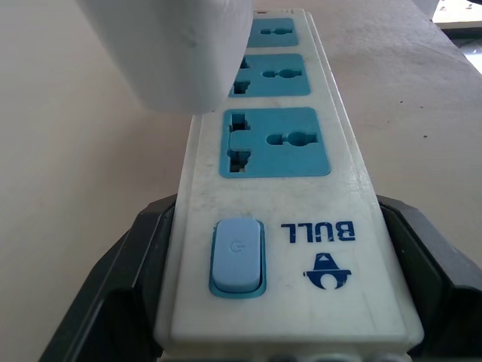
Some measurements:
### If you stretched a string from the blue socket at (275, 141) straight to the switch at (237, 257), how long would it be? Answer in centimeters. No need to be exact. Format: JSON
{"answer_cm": 5}

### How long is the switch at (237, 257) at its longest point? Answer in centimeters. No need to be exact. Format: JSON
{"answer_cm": 2}

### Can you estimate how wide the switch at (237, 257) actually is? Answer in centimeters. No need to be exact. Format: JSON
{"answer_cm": 1}

